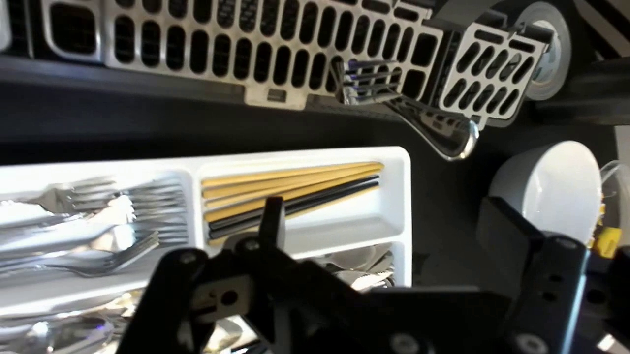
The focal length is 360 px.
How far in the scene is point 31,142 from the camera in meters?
0.284

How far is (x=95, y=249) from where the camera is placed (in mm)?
306

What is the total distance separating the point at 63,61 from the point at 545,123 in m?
0.582

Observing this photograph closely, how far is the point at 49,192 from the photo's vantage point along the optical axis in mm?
285

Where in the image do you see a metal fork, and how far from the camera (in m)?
(438, 125), 0.199 m

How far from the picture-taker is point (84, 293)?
0.277 m

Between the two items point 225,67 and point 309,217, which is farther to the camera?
point 309,217

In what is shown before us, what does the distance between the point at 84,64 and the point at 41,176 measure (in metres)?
0.132

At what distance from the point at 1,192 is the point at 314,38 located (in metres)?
0.259

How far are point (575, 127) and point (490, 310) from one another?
627 mm

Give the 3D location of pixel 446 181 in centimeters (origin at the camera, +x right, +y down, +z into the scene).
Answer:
(16.9, 0.5, 47.4)

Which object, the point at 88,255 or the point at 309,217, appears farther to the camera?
the point at 309,217

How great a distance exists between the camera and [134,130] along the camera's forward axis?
12.33 inches

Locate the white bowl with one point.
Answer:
(561,191)

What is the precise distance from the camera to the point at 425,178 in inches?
18.10

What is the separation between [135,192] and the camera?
30.9 centimetres

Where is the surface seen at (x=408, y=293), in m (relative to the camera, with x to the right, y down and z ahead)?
(0.024, 0.031, 0.096)

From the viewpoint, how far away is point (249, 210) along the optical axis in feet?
1.163

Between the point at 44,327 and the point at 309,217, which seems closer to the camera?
the point at 44,327
